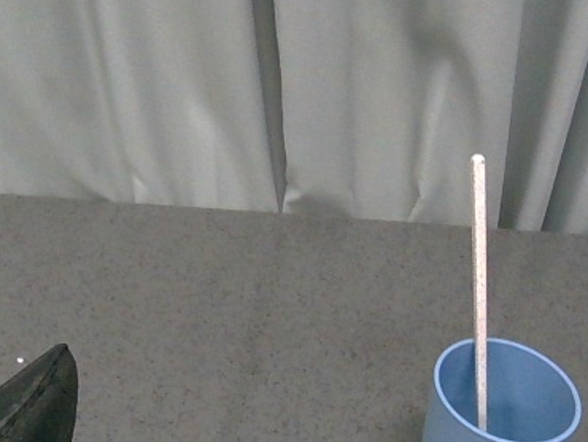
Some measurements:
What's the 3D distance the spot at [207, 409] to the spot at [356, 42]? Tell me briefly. ~35.5 centimetres
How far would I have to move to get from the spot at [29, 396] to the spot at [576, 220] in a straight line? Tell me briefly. approx 70.8 centimetres
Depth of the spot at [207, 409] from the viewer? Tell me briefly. Depth: 44.3 centimetres.
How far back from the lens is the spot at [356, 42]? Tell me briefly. Maybe 59.4 centimetres.
